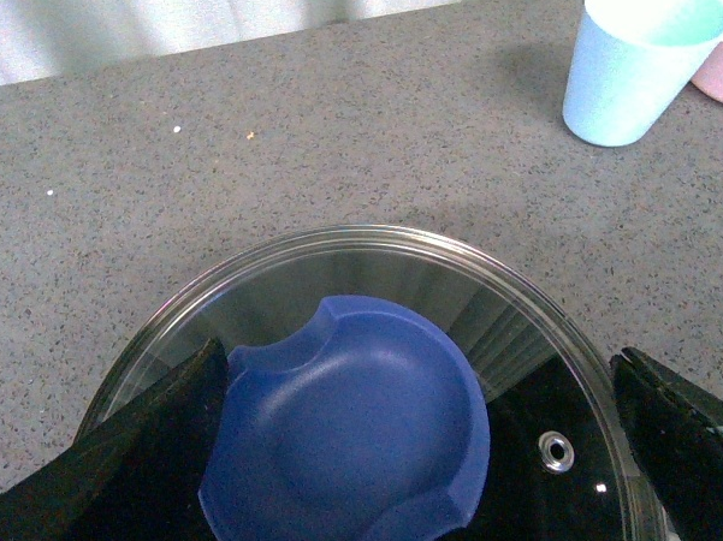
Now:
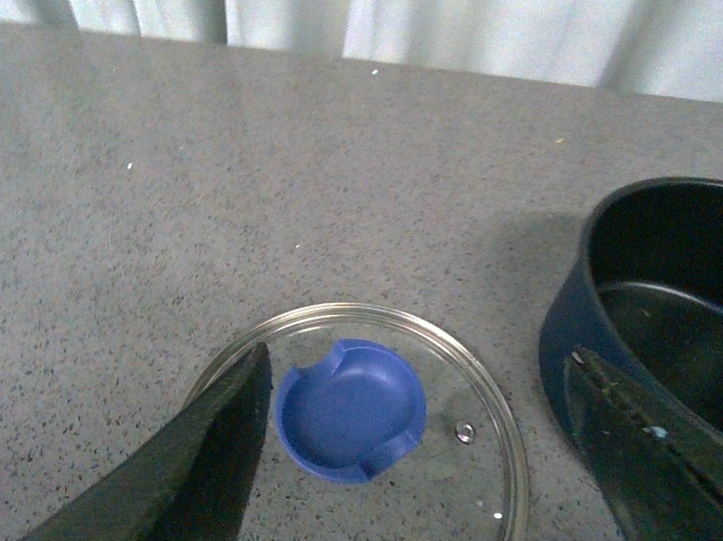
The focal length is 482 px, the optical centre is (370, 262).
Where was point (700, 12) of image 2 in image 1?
out of view
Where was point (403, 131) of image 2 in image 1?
[40, 181]
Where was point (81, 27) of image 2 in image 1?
out of view
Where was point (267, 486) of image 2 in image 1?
out of view
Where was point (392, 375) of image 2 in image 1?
moved
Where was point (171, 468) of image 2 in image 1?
on the gripper
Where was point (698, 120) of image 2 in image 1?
[423, 23]
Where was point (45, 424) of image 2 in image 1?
out of view
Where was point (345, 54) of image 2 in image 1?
out of view
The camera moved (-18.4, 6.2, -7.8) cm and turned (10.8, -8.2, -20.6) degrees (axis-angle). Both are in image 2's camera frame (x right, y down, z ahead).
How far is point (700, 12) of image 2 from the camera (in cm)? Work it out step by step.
Same point in image 1: out of view, so can't triangulate
Estimated depth ≈ 45.4 cm
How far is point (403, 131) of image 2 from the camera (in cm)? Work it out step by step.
Same point in image 1: (40, 181)
Lens distortion: small
With the camera's turn undone = (40, 181) rotated by (-10.8, 8.2, 20.6) degrees = (168, 186)
Disparity in x = 168 - 403 = -235 px
Pixels from centre = 168 - 370 = -202 px
Depth = (focal length · move right - pixels from centre · move ahead) / disparity = (482 · (-18.4) - (-202) · (-7.8)) / (-235) = (-8868.8 - 1575.6) / (-235) = -10444.4 / (-235) = 44.4 cm
